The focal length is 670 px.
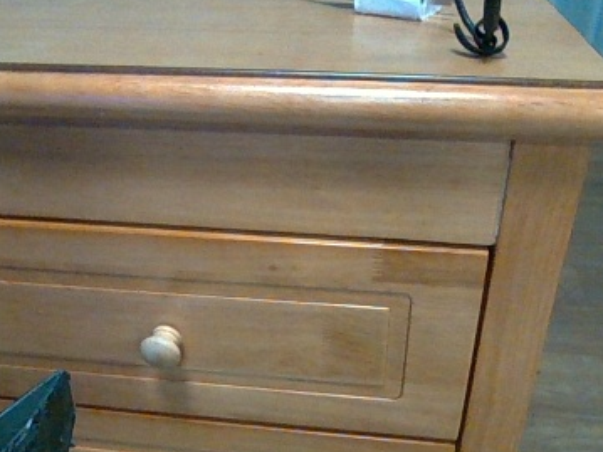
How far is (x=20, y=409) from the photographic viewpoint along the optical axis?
0.283ft

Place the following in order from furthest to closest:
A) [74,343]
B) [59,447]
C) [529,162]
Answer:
[74,343] → [529,162] → [59,447]

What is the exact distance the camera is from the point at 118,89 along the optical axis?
0.32m

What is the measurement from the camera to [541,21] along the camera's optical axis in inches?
15.75

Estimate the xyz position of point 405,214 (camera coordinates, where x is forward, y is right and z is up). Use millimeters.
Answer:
(348, 54, 6)

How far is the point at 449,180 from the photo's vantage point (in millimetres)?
335

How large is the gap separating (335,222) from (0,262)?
20.5 cm

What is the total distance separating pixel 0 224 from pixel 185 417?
174 mm

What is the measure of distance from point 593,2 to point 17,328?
128.2 centimetres

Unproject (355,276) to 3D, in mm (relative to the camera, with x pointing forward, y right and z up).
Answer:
(370, 29, -28)

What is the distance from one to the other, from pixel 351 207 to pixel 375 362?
0.10 m

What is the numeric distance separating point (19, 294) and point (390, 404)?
0.788 ft

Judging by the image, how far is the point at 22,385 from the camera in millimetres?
449

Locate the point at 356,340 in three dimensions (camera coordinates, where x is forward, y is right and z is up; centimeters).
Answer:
(39.3, 3.2, -6.7)

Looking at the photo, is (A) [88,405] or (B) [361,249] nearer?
(B) [361,249]

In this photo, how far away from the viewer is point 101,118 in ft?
1.08

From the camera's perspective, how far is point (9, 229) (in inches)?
15.12

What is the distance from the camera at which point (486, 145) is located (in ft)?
1.06

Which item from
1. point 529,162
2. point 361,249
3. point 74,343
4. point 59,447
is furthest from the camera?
point 74,343

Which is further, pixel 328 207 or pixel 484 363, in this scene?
pixel 484 363

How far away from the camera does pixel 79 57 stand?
1.112 feet

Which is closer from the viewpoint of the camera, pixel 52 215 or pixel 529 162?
pixel 529 162

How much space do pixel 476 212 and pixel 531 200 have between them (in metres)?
0.03
